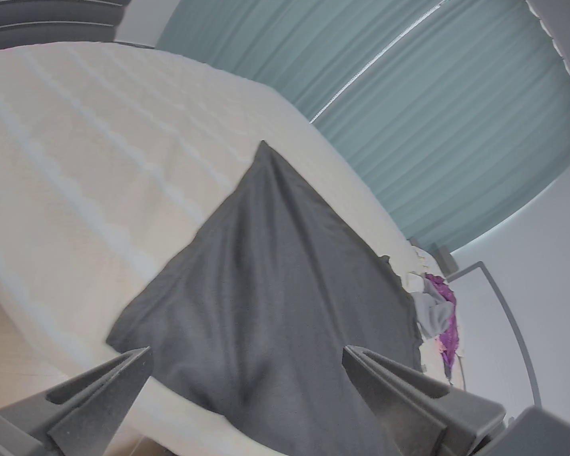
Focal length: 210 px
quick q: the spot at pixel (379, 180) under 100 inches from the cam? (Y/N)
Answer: Y
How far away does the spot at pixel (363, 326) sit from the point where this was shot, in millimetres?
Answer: 283 millimetres
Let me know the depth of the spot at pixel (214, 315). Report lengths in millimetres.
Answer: 136 millimetres
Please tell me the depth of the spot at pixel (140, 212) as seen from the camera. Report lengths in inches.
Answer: 5.6 inches
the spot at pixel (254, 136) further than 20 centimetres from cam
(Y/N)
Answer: Y
